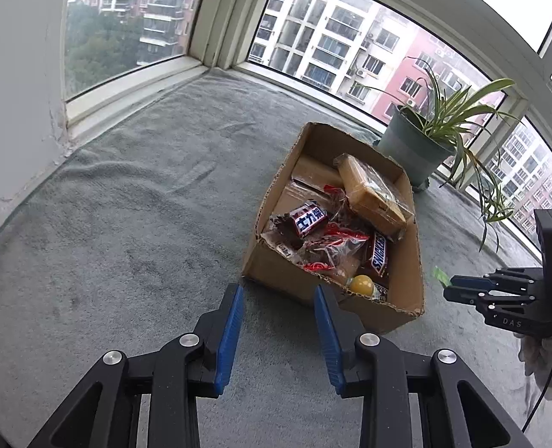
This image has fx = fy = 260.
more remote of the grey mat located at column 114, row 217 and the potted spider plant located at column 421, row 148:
The potted spider plant.
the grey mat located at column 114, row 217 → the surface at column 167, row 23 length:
414 millimetres.
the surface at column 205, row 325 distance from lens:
82 millimetres.
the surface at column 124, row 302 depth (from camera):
180 millimetres.
